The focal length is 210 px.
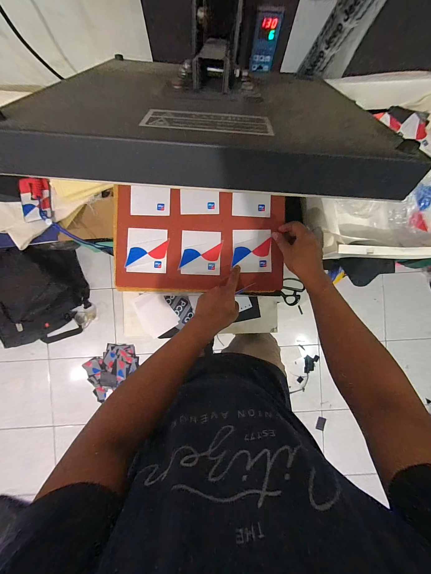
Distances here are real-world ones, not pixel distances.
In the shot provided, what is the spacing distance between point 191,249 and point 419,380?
1.742 metres

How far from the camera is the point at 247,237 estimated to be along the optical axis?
19.50 inches

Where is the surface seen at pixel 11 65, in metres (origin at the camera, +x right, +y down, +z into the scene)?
(-0.523, -0.567, 0.542)

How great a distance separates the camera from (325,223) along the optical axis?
0.476 metres

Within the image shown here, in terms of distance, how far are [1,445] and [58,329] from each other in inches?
31.63

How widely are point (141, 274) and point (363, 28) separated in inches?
26.81

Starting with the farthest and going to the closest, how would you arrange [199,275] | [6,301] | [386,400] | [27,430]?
[27,430] → [6,301] → [199,275] → [386,400]

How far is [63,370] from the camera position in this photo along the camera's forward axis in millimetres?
1263

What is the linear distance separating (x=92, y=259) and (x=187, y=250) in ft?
3.200

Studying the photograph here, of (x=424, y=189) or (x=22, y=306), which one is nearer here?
(x=424, y=189)

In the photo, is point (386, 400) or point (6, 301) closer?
point (386, 400)

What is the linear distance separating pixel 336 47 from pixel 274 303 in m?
0.591

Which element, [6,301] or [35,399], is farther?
[35,399]

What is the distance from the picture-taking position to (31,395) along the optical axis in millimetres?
1359

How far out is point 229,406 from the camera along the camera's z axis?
30.7 cm

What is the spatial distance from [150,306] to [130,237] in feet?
0.737

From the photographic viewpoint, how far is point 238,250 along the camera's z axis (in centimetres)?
49.5

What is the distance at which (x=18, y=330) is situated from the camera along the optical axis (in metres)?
1.180

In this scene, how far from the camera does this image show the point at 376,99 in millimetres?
592

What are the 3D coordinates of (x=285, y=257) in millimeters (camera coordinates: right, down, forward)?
(146, -62, 441)

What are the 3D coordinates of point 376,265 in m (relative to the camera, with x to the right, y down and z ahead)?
(0.523, -0.069, 0.688)

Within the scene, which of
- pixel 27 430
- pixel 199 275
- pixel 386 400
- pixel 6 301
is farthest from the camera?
pixel 27 430

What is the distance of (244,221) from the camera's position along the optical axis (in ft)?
1.628
